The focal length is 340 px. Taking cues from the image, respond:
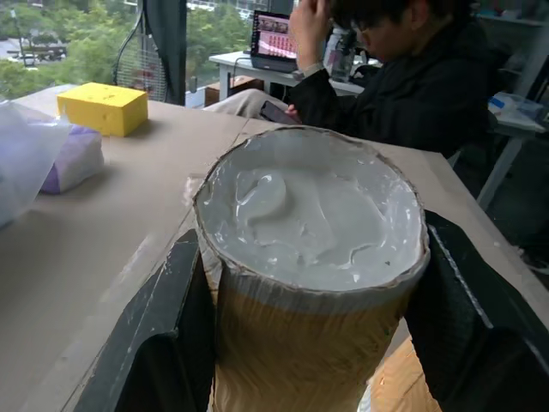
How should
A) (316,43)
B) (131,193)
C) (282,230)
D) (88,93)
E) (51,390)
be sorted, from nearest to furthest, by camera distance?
(282,230) → (51,390) → (131,193) → (88,93) → (316,43)

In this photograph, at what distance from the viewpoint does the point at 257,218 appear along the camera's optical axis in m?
0.073

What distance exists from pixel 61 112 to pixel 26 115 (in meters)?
0.203

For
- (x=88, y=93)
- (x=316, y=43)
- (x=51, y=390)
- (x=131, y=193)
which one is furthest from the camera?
(x=316, y=43)

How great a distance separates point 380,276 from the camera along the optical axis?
0.214 ft

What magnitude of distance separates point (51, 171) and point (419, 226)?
38.7cm

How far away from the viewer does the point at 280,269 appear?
0.209 feet

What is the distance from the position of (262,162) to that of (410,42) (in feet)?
2.628

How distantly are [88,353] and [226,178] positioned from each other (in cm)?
21.4

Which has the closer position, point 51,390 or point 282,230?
point 282,230

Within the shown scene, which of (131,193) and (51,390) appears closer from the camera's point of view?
(51,390)

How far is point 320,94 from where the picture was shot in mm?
796

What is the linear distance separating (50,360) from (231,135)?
46.5 centimetres

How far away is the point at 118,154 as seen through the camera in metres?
0.481

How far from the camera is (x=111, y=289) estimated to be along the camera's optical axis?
0.274 meters

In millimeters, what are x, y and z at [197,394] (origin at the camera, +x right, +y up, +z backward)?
(-15, -36, -65)

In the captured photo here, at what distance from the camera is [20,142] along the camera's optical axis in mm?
308

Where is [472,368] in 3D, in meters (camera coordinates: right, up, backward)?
(0.036, -0.030, -0.062)

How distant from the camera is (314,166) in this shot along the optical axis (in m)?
0.087

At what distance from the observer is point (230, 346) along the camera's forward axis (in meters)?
0.073

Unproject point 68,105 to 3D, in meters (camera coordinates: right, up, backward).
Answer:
(-0.301, 0.150, -0.486)

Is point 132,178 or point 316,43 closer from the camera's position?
point 132,178

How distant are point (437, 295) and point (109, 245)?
31.3 centimetres
